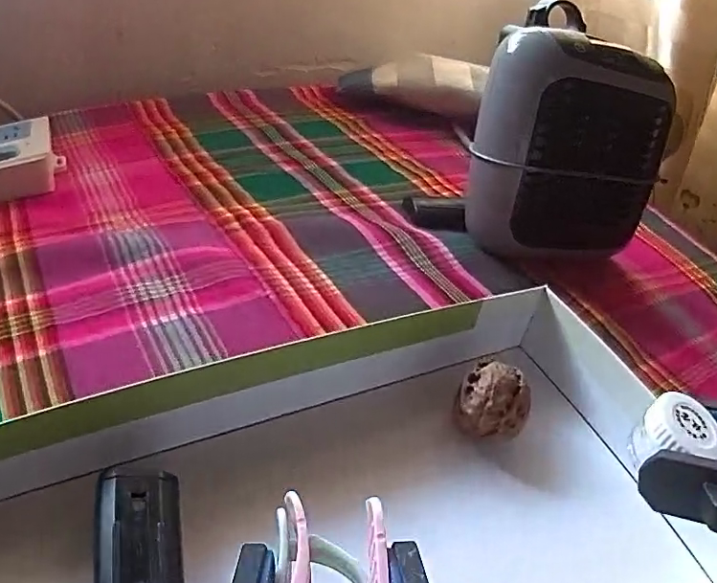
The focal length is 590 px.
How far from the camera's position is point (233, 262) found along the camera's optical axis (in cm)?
28.1

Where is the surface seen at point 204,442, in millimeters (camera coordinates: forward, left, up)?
(193, 53, -51)

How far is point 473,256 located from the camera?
1.060 ft

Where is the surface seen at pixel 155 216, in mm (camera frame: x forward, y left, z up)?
(310, 110, 44)

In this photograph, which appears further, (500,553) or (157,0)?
(157,0)

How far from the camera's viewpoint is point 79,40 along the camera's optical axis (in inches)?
16.74

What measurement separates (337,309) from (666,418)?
15.6 centimetres

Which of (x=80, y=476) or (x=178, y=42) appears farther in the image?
(x=178, y=42)

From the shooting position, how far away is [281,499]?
0.18 metres

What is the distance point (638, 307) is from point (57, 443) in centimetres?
30.7

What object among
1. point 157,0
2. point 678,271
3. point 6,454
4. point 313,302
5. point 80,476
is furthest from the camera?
point 157,0

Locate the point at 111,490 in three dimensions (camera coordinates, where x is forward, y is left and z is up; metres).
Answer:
(0.150, 0.071, -0.055)

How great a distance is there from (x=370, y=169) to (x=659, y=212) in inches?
9.93

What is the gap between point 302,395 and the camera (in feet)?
0.68

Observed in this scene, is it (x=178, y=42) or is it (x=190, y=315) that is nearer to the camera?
(x=190, y=315)

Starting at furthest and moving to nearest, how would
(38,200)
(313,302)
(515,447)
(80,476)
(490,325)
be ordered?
(38,200) > (313,302) > (490,325) > (515,447) > (80,476)

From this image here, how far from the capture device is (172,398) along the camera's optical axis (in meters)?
0.18

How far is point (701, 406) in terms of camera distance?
0.15 meters

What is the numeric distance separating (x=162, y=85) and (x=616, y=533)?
485mm

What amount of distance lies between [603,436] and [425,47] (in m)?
0.49

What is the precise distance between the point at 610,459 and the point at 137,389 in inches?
7.21

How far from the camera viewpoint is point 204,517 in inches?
6.70

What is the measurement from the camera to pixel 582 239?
321 millimetres
